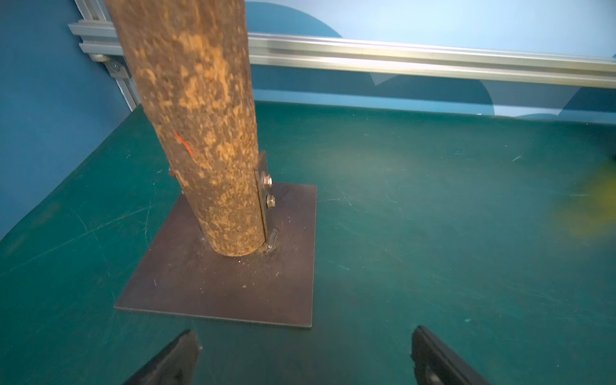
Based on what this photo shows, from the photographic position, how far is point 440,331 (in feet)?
0.51

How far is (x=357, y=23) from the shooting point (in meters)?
0.31

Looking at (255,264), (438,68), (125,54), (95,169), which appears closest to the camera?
(125,54)

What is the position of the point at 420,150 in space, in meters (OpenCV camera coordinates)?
(0.155, -0.068, 0.289)

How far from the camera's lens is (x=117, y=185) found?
0.23 metres

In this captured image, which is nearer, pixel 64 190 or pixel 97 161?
pixel 64 190

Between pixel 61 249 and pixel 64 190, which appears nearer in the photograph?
pixel 61 249

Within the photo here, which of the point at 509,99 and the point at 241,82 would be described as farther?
the point at 509,99

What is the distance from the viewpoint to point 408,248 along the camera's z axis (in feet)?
0.64

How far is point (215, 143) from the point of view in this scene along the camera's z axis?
0.11 meters

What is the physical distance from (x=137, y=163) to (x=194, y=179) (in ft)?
0.60

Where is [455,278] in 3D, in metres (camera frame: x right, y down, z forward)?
(0.125, 0.058, 0.179)

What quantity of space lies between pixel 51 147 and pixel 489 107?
2.088 ft

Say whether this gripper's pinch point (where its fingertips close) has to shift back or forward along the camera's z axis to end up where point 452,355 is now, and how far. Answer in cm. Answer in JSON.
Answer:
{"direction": "back", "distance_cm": 2.6}

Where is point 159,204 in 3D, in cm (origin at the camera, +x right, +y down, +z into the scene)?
(-14.4, 0.0, 21.4)

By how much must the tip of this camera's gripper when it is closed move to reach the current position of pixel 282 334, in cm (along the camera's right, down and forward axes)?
(-1.5, 3.3, 5.3)

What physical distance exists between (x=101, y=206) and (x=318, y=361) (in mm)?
238

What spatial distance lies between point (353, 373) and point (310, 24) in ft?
1.29

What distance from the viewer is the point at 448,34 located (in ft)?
1.03

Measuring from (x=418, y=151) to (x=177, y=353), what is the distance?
309mm

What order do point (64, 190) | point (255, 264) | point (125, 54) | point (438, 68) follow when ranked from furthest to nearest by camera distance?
point (438, 68), point (64, 190), point (255, 264), point (125, 54)

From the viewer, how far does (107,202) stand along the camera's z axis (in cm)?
21.3

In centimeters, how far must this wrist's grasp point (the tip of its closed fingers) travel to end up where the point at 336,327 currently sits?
6.9

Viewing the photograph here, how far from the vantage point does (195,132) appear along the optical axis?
0.10 meters

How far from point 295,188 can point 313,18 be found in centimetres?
25.1

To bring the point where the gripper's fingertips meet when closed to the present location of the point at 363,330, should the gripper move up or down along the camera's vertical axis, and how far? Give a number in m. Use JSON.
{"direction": "down", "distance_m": 0.033}

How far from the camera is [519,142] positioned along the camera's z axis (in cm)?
31.3
